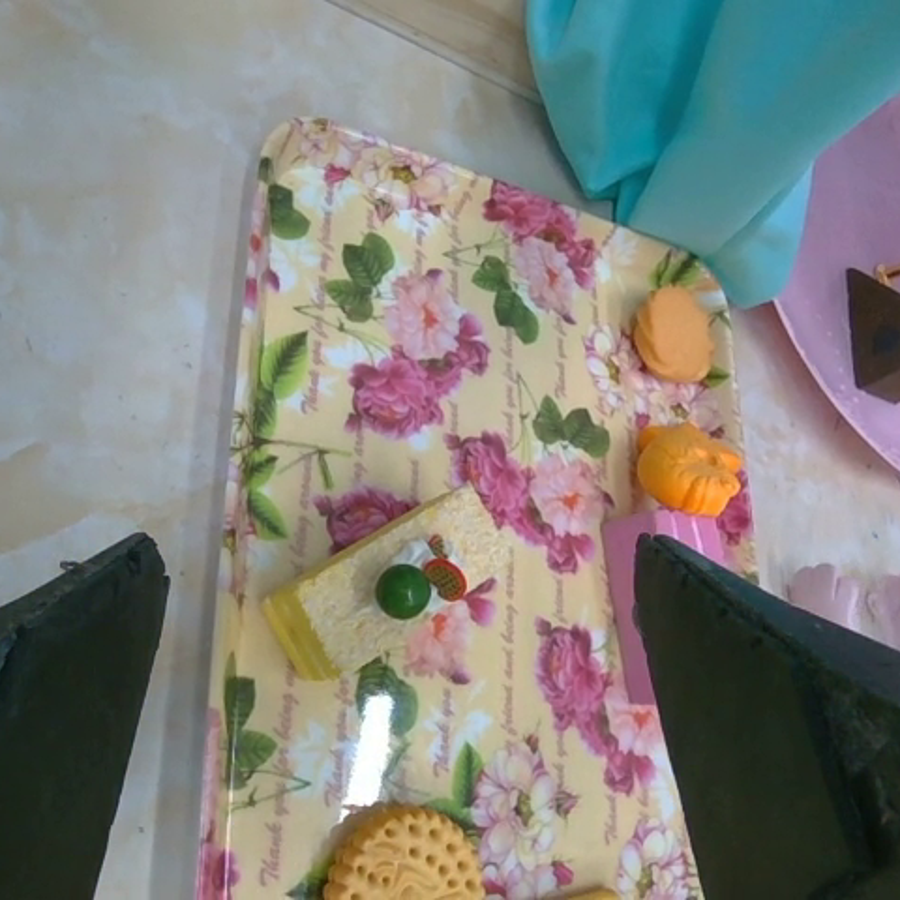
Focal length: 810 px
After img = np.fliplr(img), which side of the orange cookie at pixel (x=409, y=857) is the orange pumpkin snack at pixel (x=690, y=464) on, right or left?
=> Left.
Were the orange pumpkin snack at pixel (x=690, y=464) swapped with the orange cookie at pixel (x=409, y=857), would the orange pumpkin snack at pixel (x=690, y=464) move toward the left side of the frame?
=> Yes.
